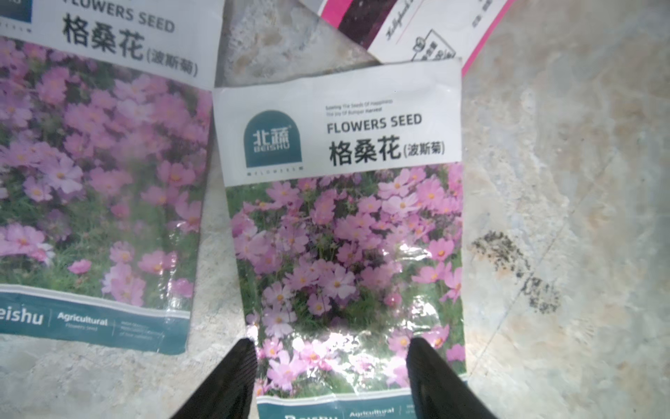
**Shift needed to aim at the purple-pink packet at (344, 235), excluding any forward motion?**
0.007m to the right, 0.025m up.

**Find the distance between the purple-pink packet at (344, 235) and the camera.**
0.118m.

